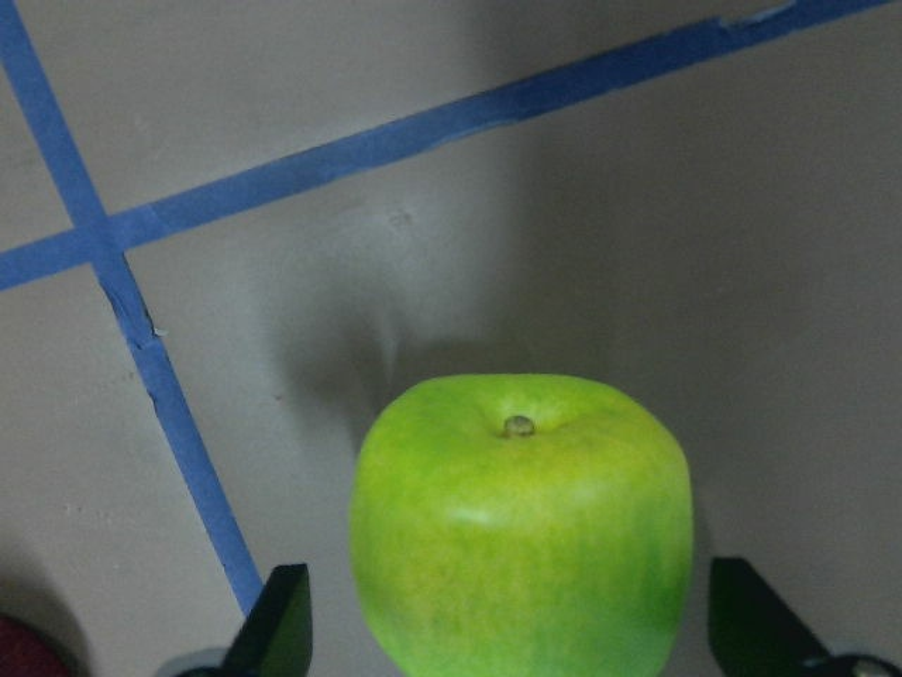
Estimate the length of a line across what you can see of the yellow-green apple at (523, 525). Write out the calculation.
Real size ≈ 7.4 cm
Edge pixels: (350, 525), (692, 525)
Apparent size = 692 - 350 = 342 px
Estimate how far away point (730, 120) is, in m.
0.170
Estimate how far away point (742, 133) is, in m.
0.171
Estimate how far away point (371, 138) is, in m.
0.172
